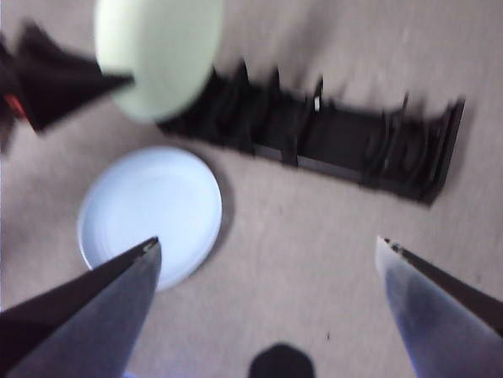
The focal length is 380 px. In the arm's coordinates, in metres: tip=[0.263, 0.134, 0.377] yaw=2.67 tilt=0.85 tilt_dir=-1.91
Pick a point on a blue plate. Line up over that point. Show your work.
Blue plate: at (153, 213)
Going straight down, the gripper lands at: (316, 332)
Gap right in the image ≈ -0.224 m
Gap up in the image ≈ 0.154 m
Image right, in the arm's axes = (cos(yaw), sin(yaw)) = (cos(2.67), sin(2.67)) = (-0.891, 0.454)
Image up, in the arm's axes = (-sin(yaw), cos(yaw)) = (-0.454, -0.891)
Move = gap right · image right + gap up · image up = -0.224 · (-0.891, 0.454) + 0.154 · (-0.454, -0.891) = (0.130, -0.239) m
Goal = tip + move = (0.263, 0.134) + (0.130, -0.239) = (0.393, -0.105) m
Distance to move = √(0.130² + (-0.239)²) = 0.272 m
Lined up already (within 0.02 m)? 0.272 ≥ 0.02, so no
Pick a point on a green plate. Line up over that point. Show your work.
Green plate: at (161, 41)
Going straight down, the gripper lands at: (316, 332)
Gap right in the image ≈ -0.146 m
Gap up in the image ≈ 0.269 m
Image right, in the arm's axes = (cos(yaw), sin(yaw)) = (cos(2.67), sin(2.67)) = (-0.891, 0.454)
Image up, in the arm's axes = (-sin(yaw), cos(yaw)) = (-0.454, -0.891)
Move = gap right · image right + gap up · image up = -0.146 · (-0.891, 0.454) + 0.269 · (-0.454, -0.891) = (0.008, -0.306) m
Goal = tip + move = (0.263, 0.134) + (0.008, -0.306) = (0.271, -0.172) m
Distance to move = √(0.008² + (-0.306)²) = 0.306 m
Lined up already (within 0.02 m)? 0.306 ≥ 0.02, so no
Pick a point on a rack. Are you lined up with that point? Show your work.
Rack: at (329, 141)
Going straight down, the gripper lands at: (316, 332)
Gap right in the image ≈ 0.028 m
Gap up in the image ≈ 0.244 m
Image right, in the arm's axes = (cos(yaw), sin(yaw)) = (cos(2.67), sin(2.67)) = (-0.891, 0.454)
Image up, in the arm's axes = (-sin(yaw), cos(yaw)) = (-0.454, -0.891)
Move = gap right · image right + gap up · image up = 0.028 · (-0.891, 0.454) + 0.244 · (-0.454, -0.891) = (-0.136, -0.205) m
Goal = tip + move = (0.263, 0.134) + (-0.136, -0.205) = (0.127, -0.071) m
Distance to move = √((-0.136)² + (-0.205)²) = 0.246 m
Lined up (within 0.02 m)? 0.246 ≥ 0.02, so no
